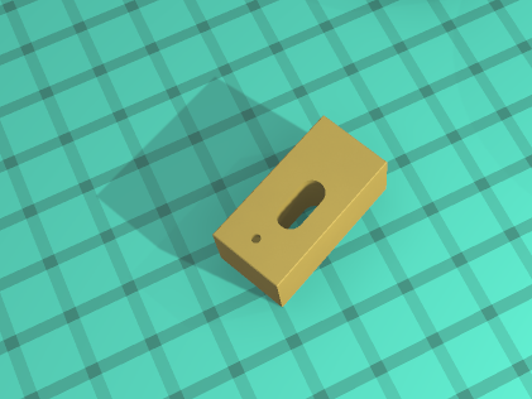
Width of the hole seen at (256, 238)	0.5 cm
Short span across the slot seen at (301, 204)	1.5 cm
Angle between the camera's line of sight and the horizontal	68°
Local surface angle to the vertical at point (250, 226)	90°
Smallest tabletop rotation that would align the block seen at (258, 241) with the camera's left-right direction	49°
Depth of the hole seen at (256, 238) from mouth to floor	0.4 cm
